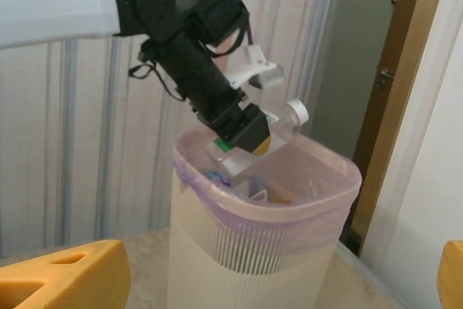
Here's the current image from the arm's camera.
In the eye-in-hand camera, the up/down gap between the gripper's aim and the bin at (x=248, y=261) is 12 inches down.
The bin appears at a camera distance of 19 inches.
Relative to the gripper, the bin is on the left.
